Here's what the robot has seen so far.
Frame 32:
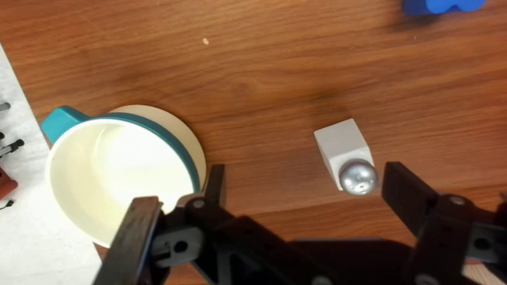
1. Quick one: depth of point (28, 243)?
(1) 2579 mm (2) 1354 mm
(2) 1354 mm
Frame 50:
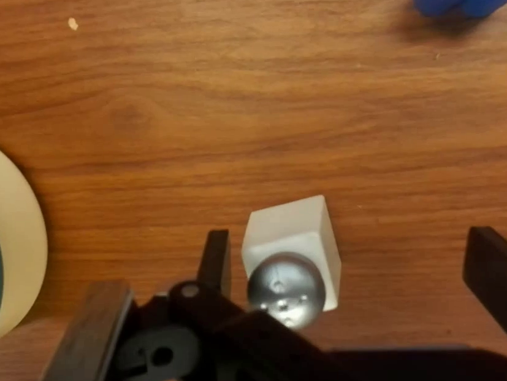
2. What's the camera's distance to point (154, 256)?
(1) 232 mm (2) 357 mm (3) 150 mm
(1) 232 mm
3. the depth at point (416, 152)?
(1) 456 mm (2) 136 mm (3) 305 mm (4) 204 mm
(4) 204 mm
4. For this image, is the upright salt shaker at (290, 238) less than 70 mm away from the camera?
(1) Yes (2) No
(2) No
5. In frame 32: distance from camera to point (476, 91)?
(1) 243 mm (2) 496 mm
(1) 243 mm
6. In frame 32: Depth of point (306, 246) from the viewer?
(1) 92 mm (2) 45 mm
(1) 92 mm
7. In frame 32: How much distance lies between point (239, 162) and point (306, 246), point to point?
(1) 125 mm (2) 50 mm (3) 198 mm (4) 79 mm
(3) 198 mm
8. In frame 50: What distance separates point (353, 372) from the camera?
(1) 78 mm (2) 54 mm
(1) 78 mm
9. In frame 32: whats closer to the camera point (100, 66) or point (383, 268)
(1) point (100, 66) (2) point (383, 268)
(2) point (383, 268)
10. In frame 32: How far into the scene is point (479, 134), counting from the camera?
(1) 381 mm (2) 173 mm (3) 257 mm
(3) 257 mm
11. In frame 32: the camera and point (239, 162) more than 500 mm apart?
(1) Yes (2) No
(2) No
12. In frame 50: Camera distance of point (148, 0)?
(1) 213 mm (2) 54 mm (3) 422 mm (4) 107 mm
(1) 213 mm
